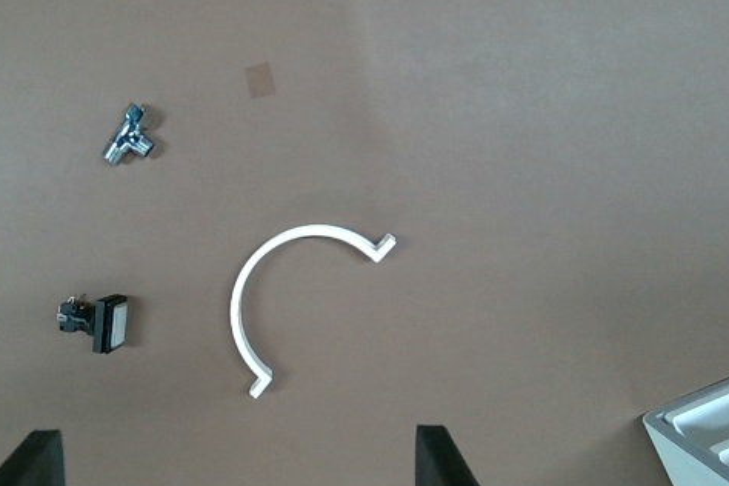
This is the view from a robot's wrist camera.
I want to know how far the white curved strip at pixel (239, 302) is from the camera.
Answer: 22.0 inches
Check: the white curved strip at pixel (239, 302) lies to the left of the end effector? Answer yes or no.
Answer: yes
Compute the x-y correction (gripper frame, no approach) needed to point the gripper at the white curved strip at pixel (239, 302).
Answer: 1.1 inches left and 2.1 inches down
